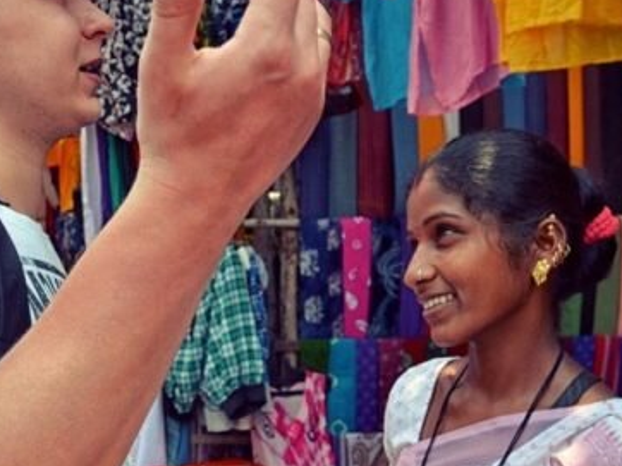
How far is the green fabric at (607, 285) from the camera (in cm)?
388.1
